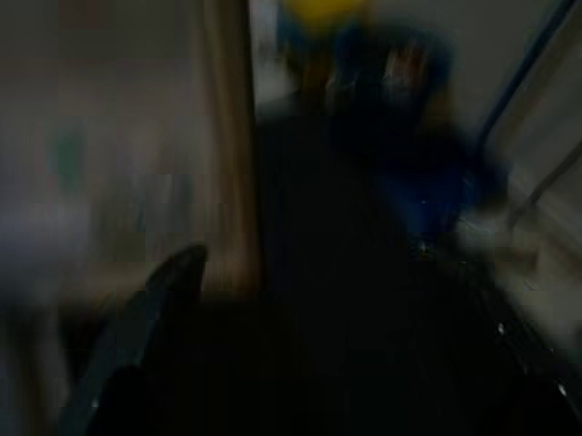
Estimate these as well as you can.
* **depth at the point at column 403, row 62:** 35.9 in
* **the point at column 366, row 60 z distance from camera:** 38.7 in
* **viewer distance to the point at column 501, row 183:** 35.0 in
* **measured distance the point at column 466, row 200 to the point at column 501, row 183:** 3.5 in
